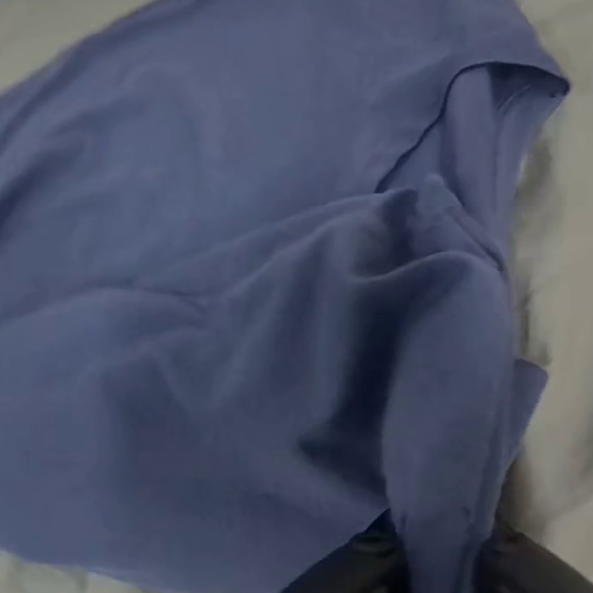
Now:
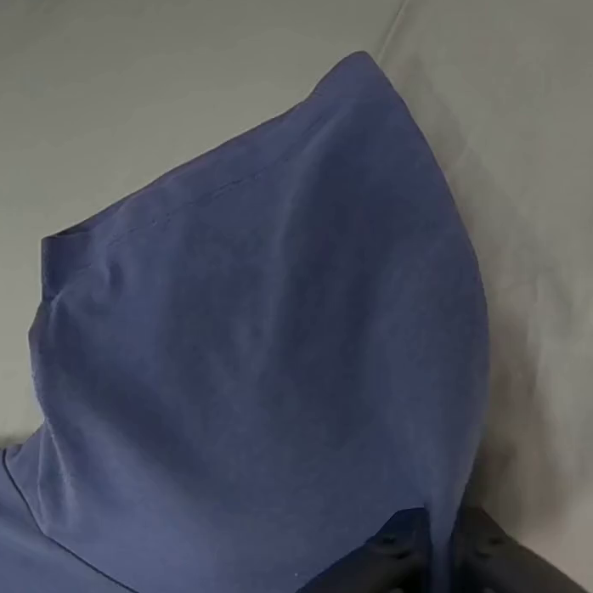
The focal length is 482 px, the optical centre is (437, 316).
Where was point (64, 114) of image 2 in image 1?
out of view
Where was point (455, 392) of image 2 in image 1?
out of view
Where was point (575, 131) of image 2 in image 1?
out of view
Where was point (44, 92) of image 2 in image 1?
out of view
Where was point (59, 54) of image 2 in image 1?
out of view
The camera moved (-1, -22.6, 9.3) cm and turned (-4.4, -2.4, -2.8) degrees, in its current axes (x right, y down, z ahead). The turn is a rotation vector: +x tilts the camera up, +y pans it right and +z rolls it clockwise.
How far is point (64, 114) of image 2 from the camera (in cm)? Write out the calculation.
Match in image 1: out of view, so can't triangulate
Depth by eye ≈ 22.2 cm
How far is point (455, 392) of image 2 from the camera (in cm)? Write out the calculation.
Match in image 1: out of view, so can't triangulate
Depth by eye ≈ 13.2 cm
